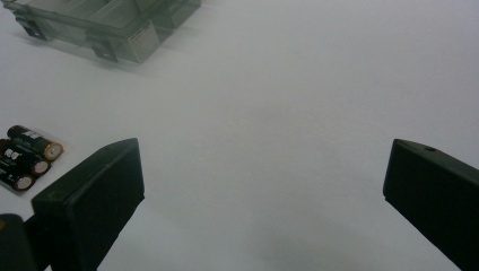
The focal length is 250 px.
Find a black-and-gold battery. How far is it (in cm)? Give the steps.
Location: (35, 165)
Endpoints: (18, 165), (28, 149)
Apparent size = sqrt((28 - 18)^2 + (165 - 149)^2) = 19 px
Real size ≈ 1.3 cm
Distance = focal length * real size / apparent size = 250 * 1.3 / 19 = 17.1 cm
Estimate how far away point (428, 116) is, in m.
0.189
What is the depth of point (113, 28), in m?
0.225
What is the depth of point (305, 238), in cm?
14.7
